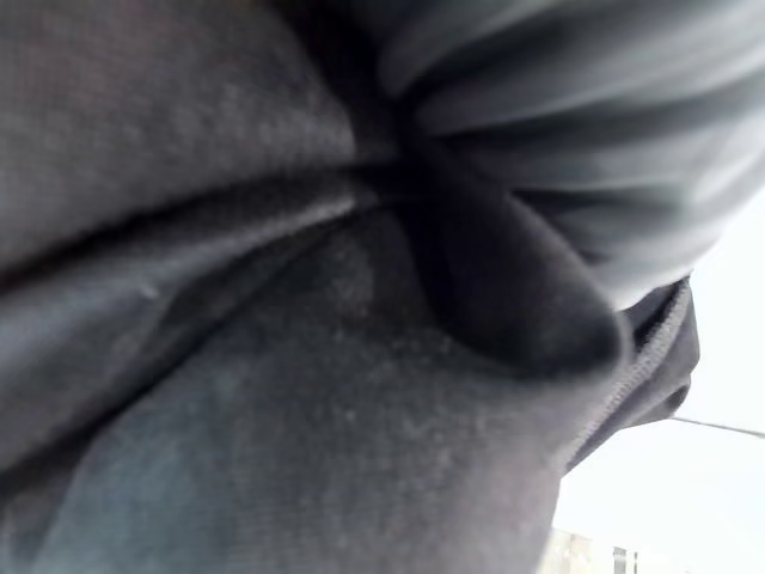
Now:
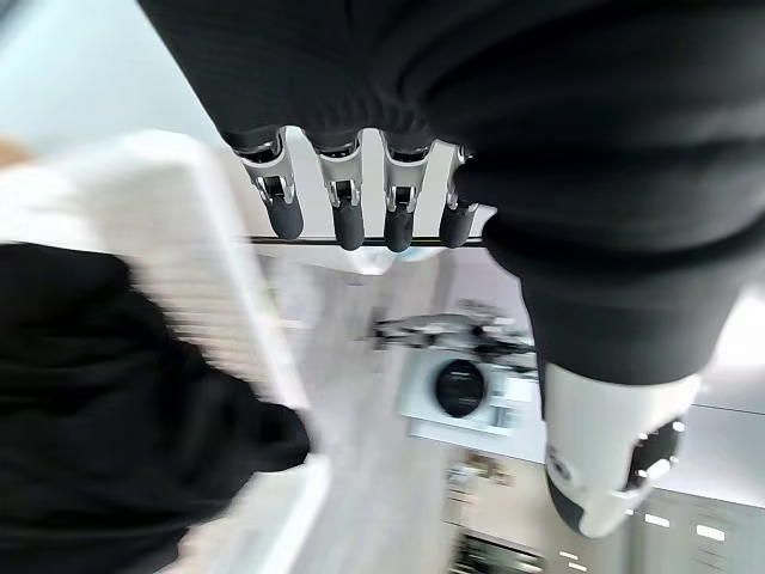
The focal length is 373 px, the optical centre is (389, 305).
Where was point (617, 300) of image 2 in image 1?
moved
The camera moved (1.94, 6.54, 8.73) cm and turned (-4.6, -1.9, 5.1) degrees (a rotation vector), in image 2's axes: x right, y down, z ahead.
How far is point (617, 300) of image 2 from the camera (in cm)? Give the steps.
In image 1: it moved, so can't triangulate
Depth by eye ≈ 7.0 cm
